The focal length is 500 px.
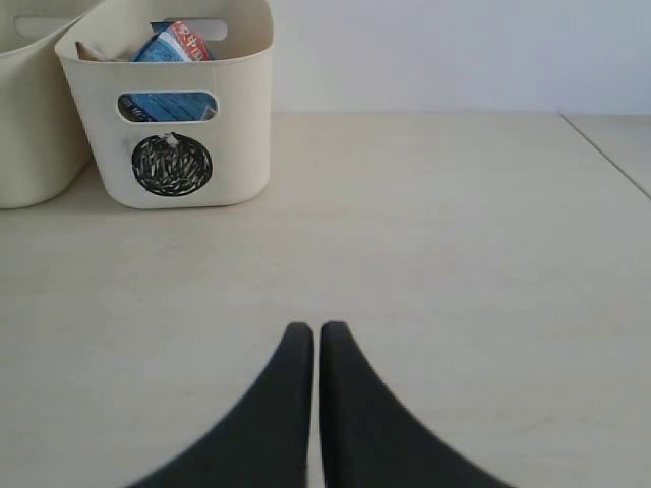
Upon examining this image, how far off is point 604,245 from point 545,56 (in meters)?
0.290

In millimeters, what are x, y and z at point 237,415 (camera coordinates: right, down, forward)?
(-13, 29, 77)

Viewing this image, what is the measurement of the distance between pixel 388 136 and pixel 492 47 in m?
0.167

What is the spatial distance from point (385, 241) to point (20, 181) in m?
0.328

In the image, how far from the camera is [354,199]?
495mm

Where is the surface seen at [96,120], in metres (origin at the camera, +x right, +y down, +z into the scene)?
(-0.186, -0.084, 0.412)

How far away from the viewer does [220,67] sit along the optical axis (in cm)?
38.7

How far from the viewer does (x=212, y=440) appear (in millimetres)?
69

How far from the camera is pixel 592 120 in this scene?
0.665m

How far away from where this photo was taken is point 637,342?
0.350 meters

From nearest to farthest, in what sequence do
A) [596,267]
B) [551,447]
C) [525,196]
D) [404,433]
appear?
[404,433] → [551,447] → [596,267] → [525,196]

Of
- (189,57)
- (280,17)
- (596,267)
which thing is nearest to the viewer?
(596,267)

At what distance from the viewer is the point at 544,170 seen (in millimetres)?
549

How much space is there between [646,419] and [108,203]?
0.457 m

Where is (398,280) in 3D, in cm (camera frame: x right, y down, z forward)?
(5.9, 4.5, 39.8)

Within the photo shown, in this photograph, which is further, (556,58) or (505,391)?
(556,58)

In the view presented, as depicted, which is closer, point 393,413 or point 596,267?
point 393,413

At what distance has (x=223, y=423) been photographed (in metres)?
0.075

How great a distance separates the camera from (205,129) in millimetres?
419

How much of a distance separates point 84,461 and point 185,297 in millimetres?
130

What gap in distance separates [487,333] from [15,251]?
0.380m

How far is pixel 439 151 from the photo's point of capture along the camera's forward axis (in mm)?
582
